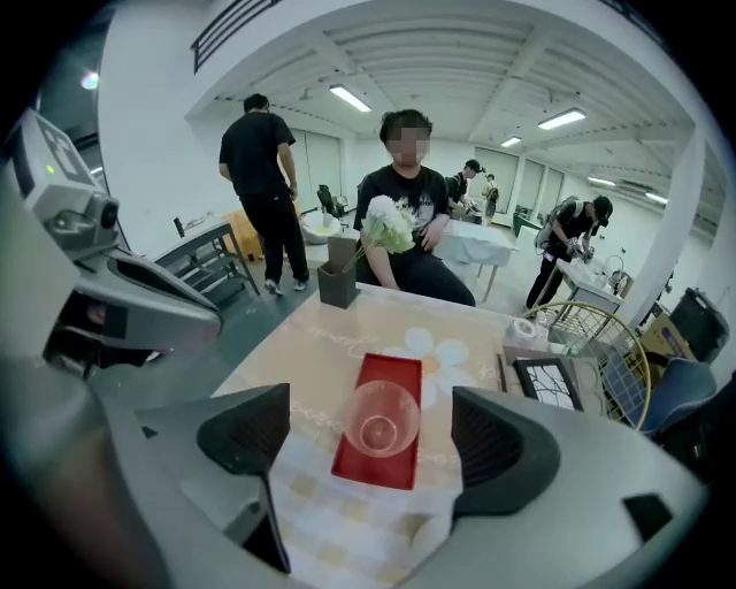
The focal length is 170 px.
Which has the larger depth value, the red tray @ <386, 367> or the surface at <392, 257>? -> The surface at <392, 257>
How far into the scene is the surface at <475, 368>, counting from the camera? -> 283 mm
If I'm looking through this camera, how far away is the surface at <523, 330>? -> 315 mm
How much distance lies between the person @ <432, 197> and the red tray @ <386, 367>, point to point? -> 802 mm
Estimate the camera's range to the person @ <432, 197>. -> 733 mm
depth from camera for the surface at <338, 229> -> 3270 mm
Can you see whether the surface at <337, 163> or the surface at <507, 312> is farther from the camera? -> The surface at <337, 163>
